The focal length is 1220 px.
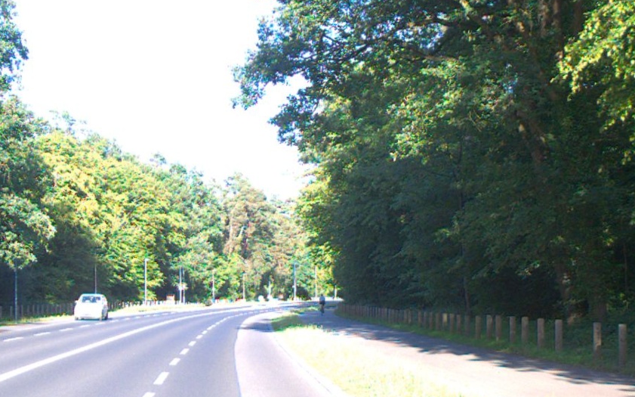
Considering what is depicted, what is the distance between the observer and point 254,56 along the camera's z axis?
123 ft

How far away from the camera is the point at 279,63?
36.3 m

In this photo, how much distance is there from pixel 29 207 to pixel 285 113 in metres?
29.4

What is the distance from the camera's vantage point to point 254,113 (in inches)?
1465

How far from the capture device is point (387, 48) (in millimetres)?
40982

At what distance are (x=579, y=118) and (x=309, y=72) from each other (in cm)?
1068

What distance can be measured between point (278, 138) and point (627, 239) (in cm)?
1120

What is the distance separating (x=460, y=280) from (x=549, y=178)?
21.9 metres

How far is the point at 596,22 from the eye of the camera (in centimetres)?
1909

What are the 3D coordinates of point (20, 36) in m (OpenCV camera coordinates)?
(-16.45, -8.54, 67.19)

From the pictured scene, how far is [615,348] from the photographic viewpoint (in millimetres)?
27651

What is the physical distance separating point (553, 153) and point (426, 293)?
81.0 feet

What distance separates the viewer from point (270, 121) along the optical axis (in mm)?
38872

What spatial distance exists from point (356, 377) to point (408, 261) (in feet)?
143

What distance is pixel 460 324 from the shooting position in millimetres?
43296

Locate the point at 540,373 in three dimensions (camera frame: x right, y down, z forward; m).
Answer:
(4.28, 3.20, 23.68)

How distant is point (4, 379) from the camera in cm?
2123

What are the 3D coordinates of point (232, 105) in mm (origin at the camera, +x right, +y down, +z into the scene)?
(-2580, -2675, 37074)
